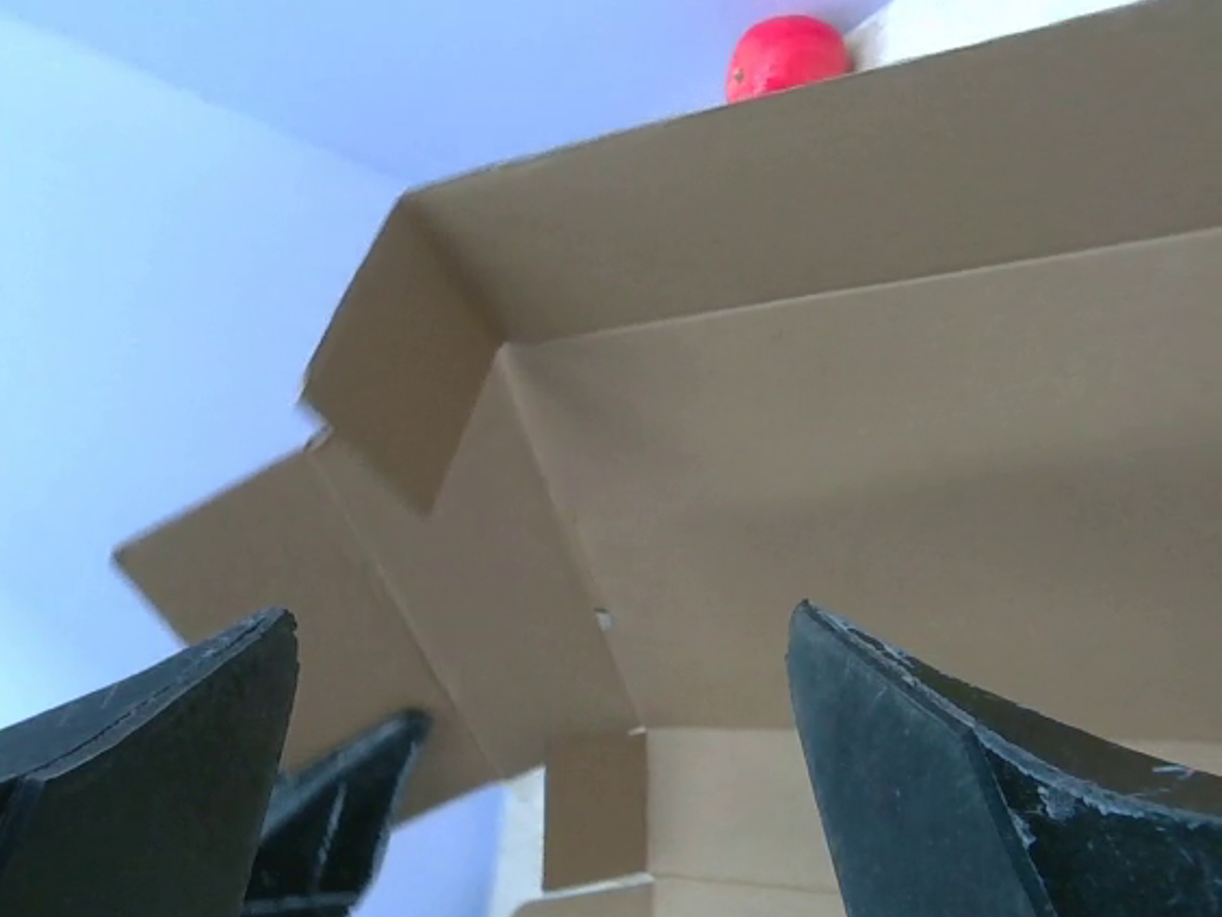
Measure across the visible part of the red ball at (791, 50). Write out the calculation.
Physical size: about 7.0 cm
Opposite edges: (731, 66), (841, 37)
Apparent size = sqrt((841 - 731)^2 + (66 - 37)^2) = 114 px
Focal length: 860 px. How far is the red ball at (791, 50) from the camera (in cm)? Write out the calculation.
Distance = focal length * physical size / apparent size = 860 * 7.0 / 114 = 52.8 cm
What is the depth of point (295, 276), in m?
0.789
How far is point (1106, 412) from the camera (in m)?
0.236
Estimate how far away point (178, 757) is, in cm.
10.2
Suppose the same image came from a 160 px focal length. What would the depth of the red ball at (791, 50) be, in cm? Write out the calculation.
Distance = focal length * physical size / apparent size = 160 * 7.0 / 114 = 9.8 cm
